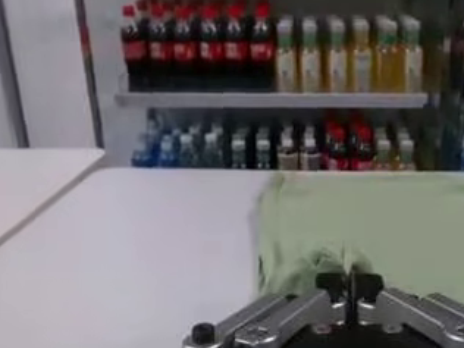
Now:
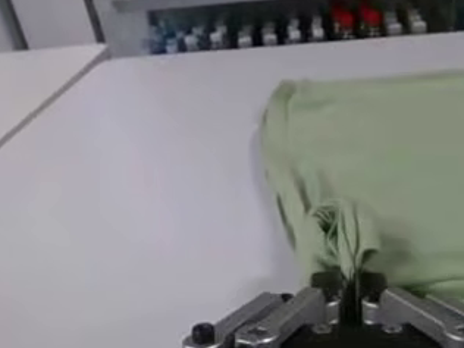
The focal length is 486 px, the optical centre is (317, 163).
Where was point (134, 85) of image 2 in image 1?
[126, 200]
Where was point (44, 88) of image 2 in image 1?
[37, 194]
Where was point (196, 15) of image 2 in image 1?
[193, 114]
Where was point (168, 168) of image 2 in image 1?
[149, 301]
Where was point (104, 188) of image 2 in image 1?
[82, 320]
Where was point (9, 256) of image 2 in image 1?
out of view
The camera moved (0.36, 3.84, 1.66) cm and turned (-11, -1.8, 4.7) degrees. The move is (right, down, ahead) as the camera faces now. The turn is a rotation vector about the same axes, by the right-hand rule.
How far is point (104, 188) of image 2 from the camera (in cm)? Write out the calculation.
Same point in image 1: (82, 320)
Lens distortion: small
With the camera's turn undone = (82, 320) rotated by (11, 1.8, -4.7) degrees = (120, 237)
Disparity in y = 237 - 188 = 49 px
Pixels from centre = 237 - 163 = 74 px
Depth = (focal length * move down - pixels from centre * move ahead) / disparity = (486 * 3.84 - 74 * 1.66) / 49 = (1866.24 - 122.84) / 49 = 1743.4 / 49 = 35.6 cm
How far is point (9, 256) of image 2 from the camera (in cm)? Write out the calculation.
Same point in image 1: out of view, so can't triangulate
Depth by eye: about 29.1 cm
